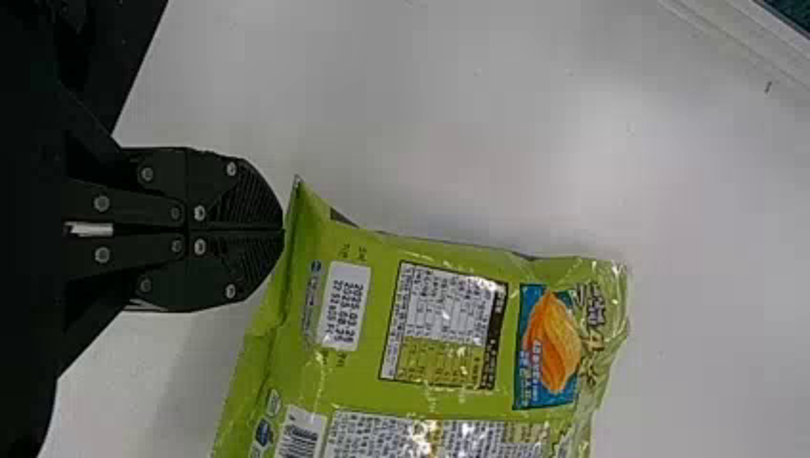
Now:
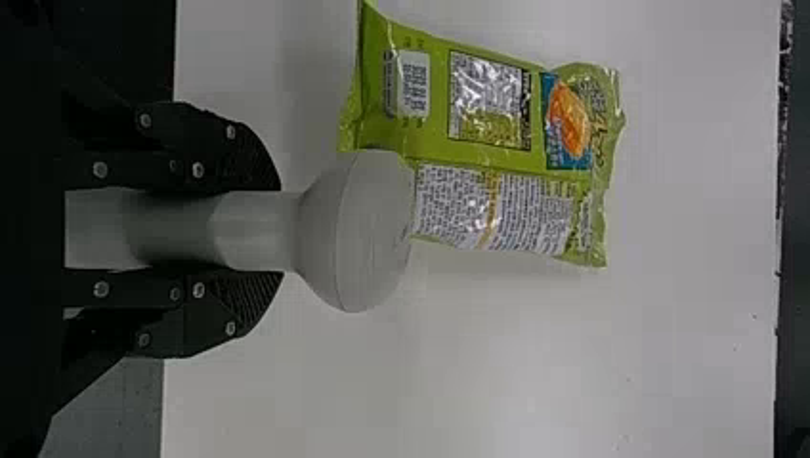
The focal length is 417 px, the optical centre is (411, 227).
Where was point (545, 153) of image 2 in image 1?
[513, 390]
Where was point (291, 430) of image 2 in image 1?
out of view
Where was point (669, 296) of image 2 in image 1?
out of view
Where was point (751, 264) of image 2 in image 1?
out of view
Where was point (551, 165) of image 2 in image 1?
[519, 404]
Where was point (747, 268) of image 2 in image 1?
out of view
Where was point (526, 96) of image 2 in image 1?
[498, 316]
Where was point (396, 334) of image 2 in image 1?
out of view
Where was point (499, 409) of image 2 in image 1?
out of view
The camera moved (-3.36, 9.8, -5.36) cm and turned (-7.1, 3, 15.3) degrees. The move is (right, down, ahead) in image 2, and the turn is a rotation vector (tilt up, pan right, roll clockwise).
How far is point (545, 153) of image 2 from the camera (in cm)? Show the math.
Match in image 1: (513, 390)
Lens distortion: small
Without the rotation = (513, 390) rotated by (7.1, -3, -15.3) degrees = (518, 304)
Parallax in y = 304 − 153 = 151 px
Pixels from centre = 304 − 227 = 77 px
Depth = (focal length × move down − pixels from centre × move ahead) / parallax = (417 × 9.8 − 77 × (-5.36)) / 151 = (4086.6 − (-412.72)) / 151 = 4499.32 / 151 = 29.8 cm
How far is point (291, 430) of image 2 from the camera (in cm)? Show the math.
Match in image 1: out of view, so can't triangulate
Estimated depth ≈ 28.0 cm
